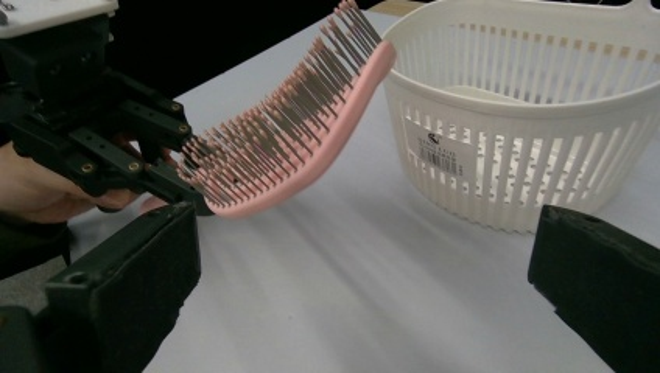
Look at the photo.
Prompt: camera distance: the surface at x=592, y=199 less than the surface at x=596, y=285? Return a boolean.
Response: false

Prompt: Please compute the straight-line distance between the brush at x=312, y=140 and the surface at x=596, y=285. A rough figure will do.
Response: approx 9 cm

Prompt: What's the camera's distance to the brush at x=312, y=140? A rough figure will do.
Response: Close to 12 cm.

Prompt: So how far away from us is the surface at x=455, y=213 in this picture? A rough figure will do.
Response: 23 cm or so.

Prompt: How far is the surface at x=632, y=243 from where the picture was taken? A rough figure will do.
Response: The camera is 7 cm from the surface at x=632, y=243.

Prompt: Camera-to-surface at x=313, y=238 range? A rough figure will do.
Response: Maybe 25 cm.

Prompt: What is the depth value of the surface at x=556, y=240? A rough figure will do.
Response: The surface at x=556, y=240 sits about 8 cm away.

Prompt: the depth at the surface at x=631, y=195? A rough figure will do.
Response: Its depth is about 21 cm.

